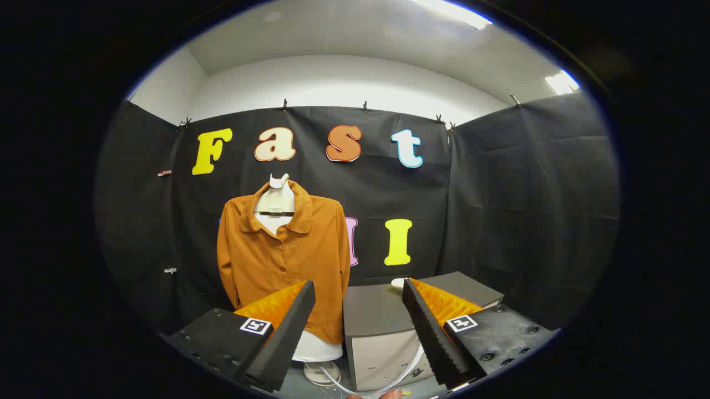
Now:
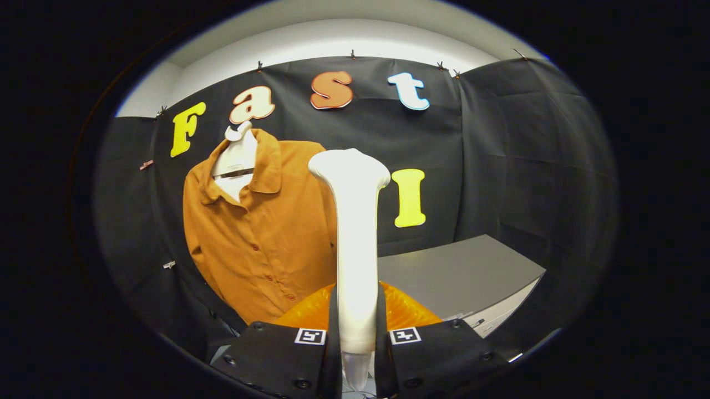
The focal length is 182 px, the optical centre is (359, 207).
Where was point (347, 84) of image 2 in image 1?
[357, 140]
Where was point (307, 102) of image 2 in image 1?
[322, 152]
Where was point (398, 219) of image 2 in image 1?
[387, 259]
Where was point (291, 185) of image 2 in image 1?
[317, 229]
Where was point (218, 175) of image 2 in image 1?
[258, 211]
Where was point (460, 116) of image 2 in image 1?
[448, 171]
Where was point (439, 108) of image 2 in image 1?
[431, 165]
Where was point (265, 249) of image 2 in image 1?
[290, 271]
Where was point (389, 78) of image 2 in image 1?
[392, 136]
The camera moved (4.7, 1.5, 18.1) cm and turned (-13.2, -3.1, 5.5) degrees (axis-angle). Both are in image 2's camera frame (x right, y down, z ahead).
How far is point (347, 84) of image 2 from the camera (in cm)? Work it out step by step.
Match in image 1: (357, 140)
Lens distortion: too large to triangulate
Depth ≈ 65.9 cm
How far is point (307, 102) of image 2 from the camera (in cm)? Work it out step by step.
Match in image 1: (322, 152)
Lens distortion: too large to triangulate
Depth ≈ 66.4 cm
